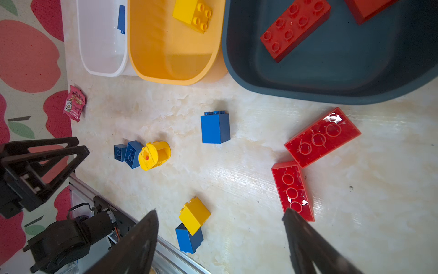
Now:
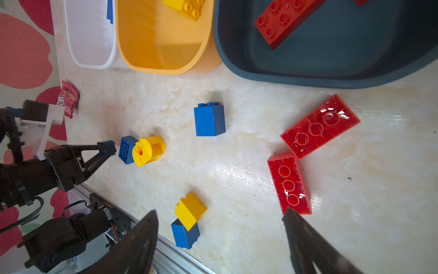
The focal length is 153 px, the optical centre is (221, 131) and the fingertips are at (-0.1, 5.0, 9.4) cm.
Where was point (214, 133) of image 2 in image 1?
[219, 140]
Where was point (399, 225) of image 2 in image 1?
[399, 232]
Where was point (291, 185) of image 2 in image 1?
[294, 192]
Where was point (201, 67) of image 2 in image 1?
[208, 77]
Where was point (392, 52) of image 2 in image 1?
[392, 69]
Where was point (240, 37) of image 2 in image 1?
[246, 50]
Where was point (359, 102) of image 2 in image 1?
[360, 114]
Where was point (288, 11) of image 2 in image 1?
[292, 29]
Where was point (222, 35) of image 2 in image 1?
[230, 50]
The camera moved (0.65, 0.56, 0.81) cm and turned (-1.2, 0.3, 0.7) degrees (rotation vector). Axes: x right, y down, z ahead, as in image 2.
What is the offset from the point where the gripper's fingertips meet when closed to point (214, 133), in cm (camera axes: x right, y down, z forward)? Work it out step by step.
Same point in image 1: (219, 140)
Lens distortion: small
Corrected for the turn = (219, 140) rotated by (1.2, -0.3, -0.7) degrees = (218, 137)
Shift in x = 218 − 214 = 4 px, too small to triangulate
Depth ≈ 20.4 cm
Right of the camera = (x − centre x) × depth / focal length = (214 − 221) × 20.4 / 153 = -0.9 cm
Down from the camera = (y − centre y) × depth / focal length = (133 − 131) × 20.4 / 153 = 0.3 cm
From the fingertips = (right, down, depth) − fingertips = (-0.9, 0.3, 20.4) − (-0.1, 5.0, 9.4) = (-0.8, -4.7, 11.0) cm
Between the fingers? no
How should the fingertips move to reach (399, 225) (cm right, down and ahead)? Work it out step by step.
Same point in image 1: (399, 232)
Lens distortion: small
Corrected for the turn = (399, 232) rotated by (1.2, -0.3, -0.7) degrees = (396, 225)
Shift in x = 396 − 399 = -3 px, too small to triangulate
Depth ≈ 15.2 cm
Right of the camera ≈ 17.7 cm
Down from the camera ≈ 8.8 cm
From the fingertips = (right, down, depth) − fingertips = (17.7, 8.8, 15.2) − (-0.1, 5.0, 9.4) = (17.8, 3.8, 5.8) cm
Between the fingers? no
